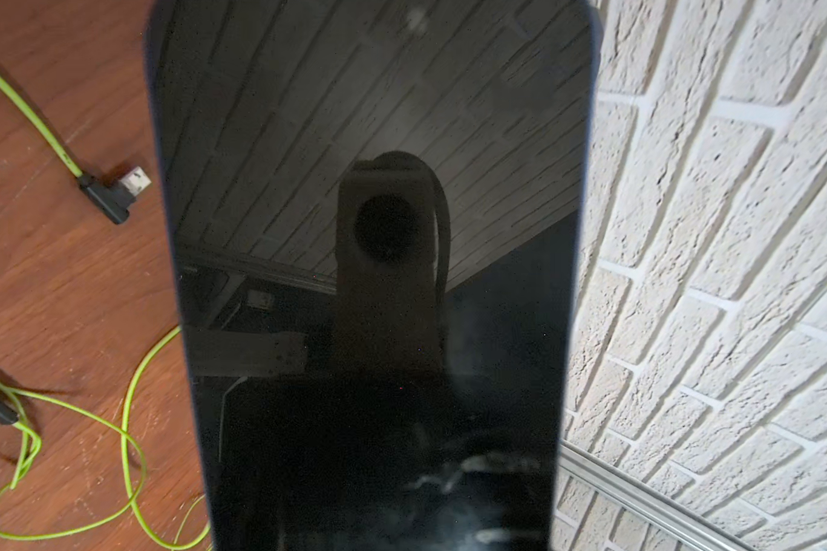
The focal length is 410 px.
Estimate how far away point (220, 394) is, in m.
0.07
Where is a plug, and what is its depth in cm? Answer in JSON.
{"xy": [114, 196], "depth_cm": 15.5}
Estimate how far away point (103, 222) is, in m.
0.16
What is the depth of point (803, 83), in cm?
28.5
